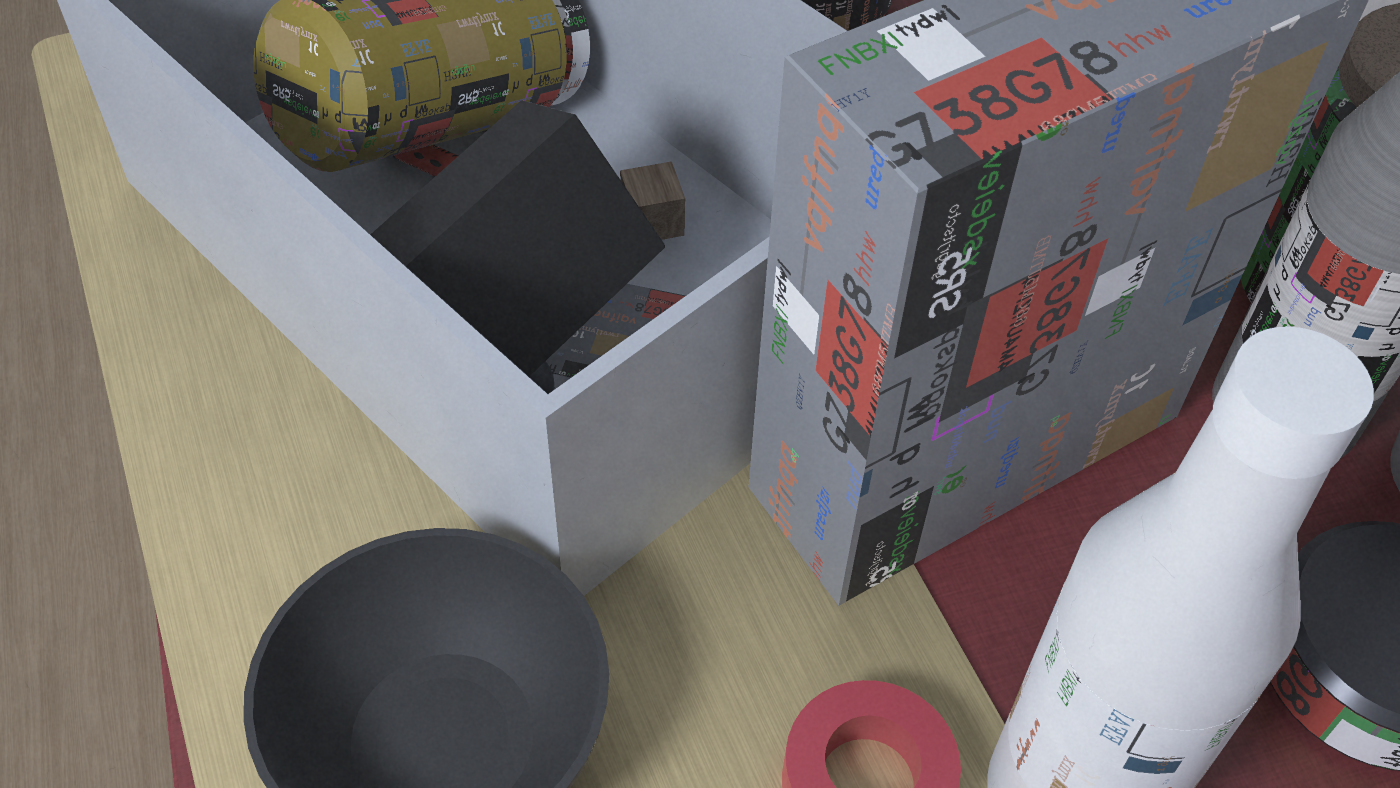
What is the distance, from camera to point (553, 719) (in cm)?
51.9

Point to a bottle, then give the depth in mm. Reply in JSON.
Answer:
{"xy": [1188, 585], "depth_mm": 375}

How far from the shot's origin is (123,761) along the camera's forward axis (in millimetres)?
1451

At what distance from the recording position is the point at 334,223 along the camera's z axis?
1.665 feet

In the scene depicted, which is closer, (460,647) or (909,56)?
(909,56)

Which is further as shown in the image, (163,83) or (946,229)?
(163,83)

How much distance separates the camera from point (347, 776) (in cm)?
50.9

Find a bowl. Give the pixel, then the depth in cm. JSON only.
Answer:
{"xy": [428, 670], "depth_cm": 53.6}

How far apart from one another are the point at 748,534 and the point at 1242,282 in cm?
25.0

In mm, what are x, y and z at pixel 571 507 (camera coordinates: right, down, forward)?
(-43, 38, 510)

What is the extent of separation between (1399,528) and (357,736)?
1.235 ft

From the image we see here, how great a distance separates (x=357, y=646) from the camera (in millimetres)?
529

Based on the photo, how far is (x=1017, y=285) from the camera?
0.455m

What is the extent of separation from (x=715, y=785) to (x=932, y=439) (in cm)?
13.9

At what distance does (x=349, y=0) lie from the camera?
598mm

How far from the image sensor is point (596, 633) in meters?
0.500

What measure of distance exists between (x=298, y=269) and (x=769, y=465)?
0.622ft

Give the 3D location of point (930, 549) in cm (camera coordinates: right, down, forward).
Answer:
(8.6, 5.8, 57.0)

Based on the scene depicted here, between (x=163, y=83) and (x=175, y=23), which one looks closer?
(x=163, y=83)
